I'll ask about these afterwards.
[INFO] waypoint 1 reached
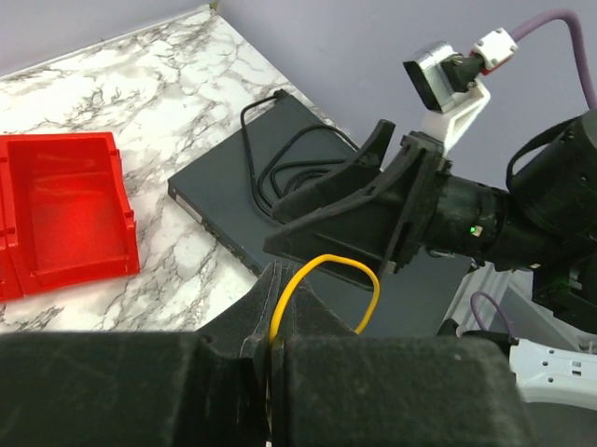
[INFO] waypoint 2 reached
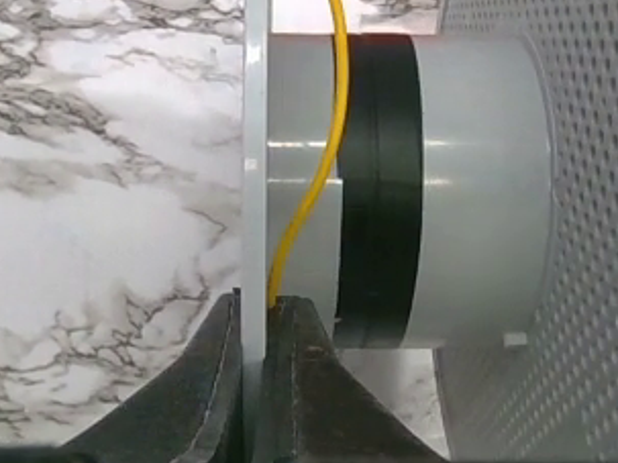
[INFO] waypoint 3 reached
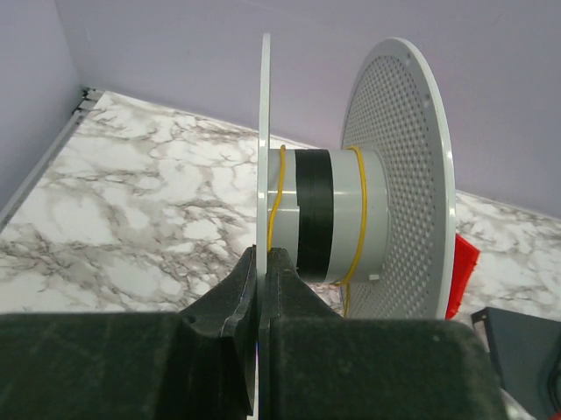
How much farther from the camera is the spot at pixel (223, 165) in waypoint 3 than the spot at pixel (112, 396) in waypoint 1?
60.8 cm
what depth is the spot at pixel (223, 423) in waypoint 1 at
4.5 cm
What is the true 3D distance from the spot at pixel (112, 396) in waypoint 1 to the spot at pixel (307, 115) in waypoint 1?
66.0 cm
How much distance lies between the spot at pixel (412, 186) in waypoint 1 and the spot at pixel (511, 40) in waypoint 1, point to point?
10.5 cm
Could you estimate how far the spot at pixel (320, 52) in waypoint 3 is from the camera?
56.2 cm
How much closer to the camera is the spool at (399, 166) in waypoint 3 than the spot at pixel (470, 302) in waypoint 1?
49.5 cm
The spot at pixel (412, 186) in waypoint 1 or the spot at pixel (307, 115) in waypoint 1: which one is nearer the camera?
The spot at pixel (412, 186) in waypoint 1
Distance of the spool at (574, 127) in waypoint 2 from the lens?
15.6 cm
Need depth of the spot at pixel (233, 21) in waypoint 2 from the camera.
35.3 cm
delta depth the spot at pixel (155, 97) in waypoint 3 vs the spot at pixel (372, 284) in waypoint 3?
49.5 cm
